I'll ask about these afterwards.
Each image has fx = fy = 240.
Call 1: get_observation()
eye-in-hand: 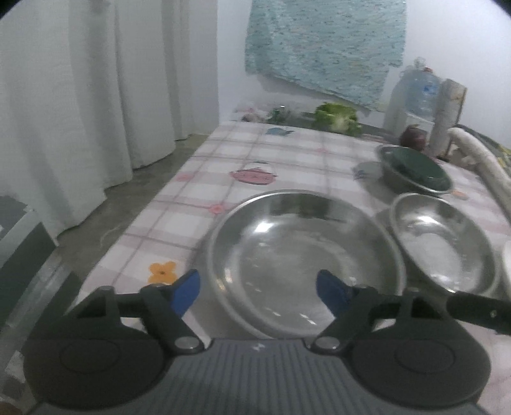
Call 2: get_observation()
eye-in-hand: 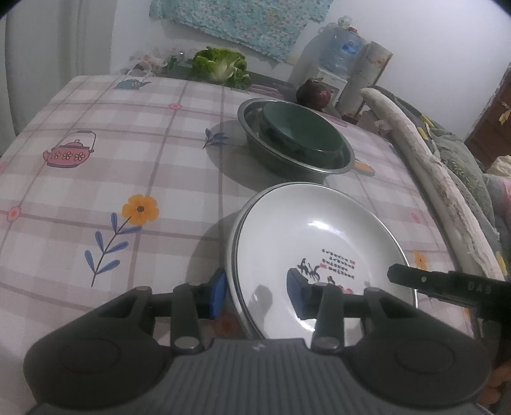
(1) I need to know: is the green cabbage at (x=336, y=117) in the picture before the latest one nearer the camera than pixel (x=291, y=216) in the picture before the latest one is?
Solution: No
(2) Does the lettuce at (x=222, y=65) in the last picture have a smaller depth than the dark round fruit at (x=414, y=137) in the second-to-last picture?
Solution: Yes
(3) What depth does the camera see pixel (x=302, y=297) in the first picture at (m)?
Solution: 0.22 m
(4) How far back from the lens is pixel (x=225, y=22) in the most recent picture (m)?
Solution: 1.41 m
